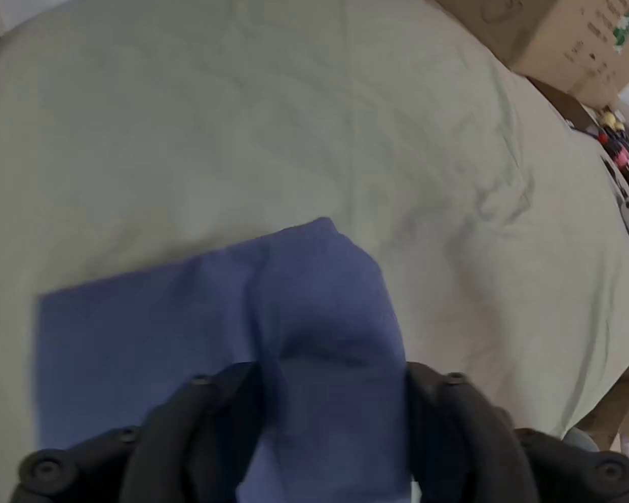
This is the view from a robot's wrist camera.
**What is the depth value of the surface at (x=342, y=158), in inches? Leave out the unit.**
9.8

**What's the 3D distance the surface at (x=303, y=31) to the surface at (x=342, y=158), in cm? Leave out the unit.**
26.5

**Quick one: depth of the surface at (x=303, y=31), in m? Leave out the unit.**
0.344

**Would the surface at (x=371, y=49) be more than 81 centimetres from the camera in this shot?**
No

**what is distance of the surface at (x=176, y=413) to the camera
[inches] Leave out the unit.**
2.7

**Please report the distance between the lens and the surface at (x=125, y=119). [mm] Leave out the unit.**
237

